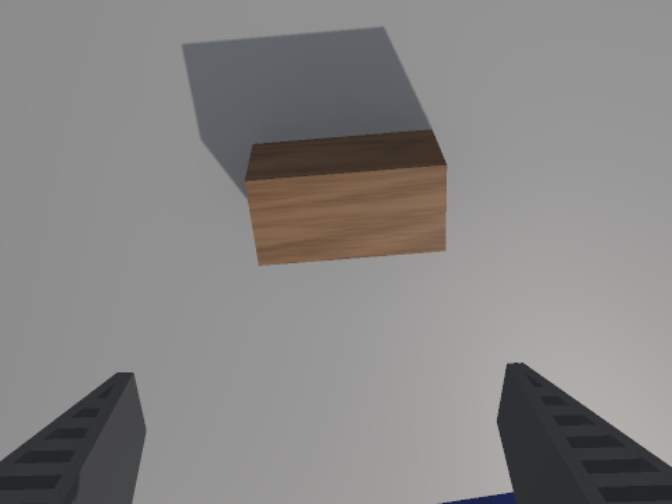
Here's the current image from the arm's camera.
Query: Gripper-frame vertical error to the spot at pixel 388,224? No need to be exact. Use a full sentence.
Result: In the gripper's frame, the spot at pixel 388,224 sits relative to its pointing line, up or down, at 0.01 m up.
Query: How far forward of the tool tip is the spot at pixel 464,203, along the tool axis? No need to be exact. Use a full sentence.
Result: Along the gripper's pointing direction, the spot at pixel 464,203 lies ahead of the fingertips by 0.08 m.
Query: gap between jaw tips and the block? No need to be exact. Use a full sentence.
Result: The gap from the gripper tips to the block is around 0.06 m.
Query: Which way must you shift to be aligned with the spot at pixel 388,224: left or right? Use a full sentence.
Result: To line up with the spot at pixel 388,224, the gripper must shift right.
